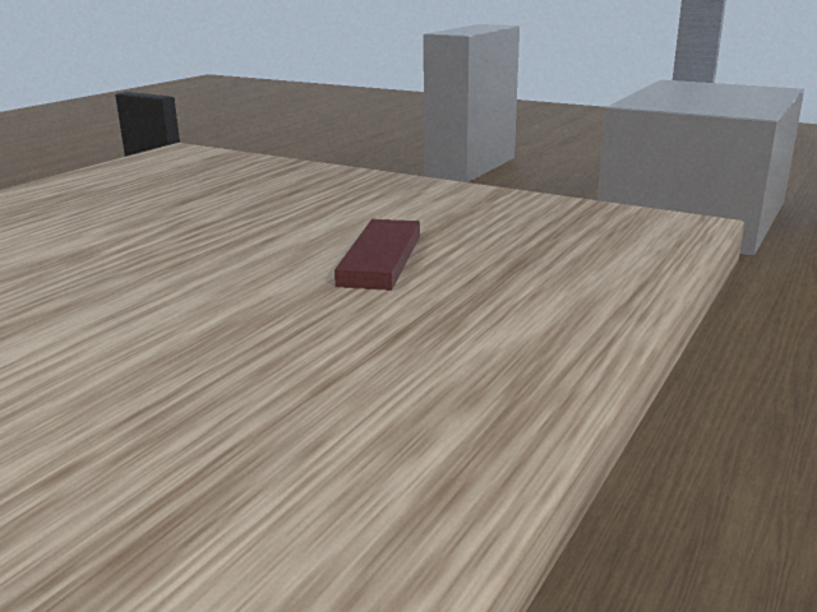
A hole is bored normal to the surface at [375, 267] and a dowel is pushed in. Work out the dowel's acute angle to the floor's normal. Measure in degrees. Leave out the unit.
2
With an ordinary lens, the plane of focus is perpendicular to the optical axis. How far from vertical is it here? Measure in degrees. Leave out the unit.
24
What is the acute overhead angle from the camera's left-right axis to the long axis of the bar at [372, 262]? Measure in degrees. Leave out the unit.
80
